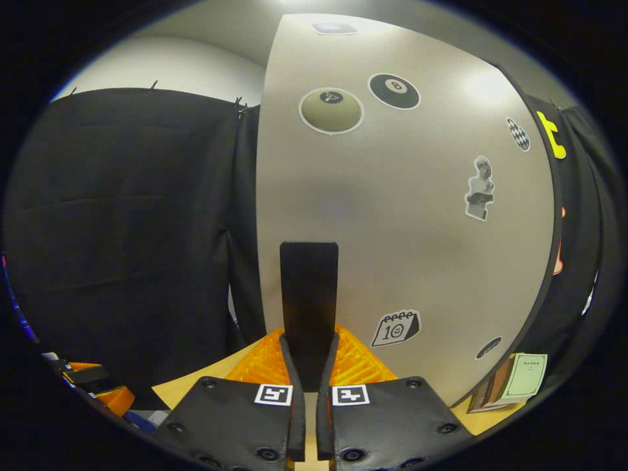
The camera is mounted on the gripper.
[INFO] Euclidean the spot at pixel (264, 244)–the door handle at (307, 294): 5.2 centimeters
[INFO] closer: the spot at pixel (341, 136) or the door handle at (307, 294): the door handle at (307, 294)
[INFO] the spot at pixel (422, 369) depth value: 15.1 centimeters
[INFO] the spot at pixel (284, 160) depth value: 13.9 centimeters
